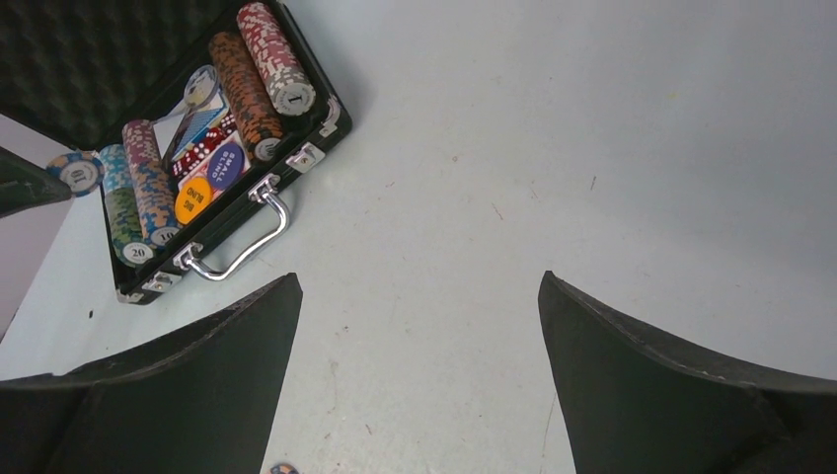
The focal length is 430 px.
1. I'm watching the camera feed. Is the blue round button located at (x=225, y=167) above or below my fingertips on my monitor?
above
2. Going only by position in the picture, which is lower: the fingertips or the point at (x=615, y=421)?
the point at (x=615, y=421)
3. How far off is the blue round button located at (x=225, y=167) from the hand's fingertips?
33.0 centimetres
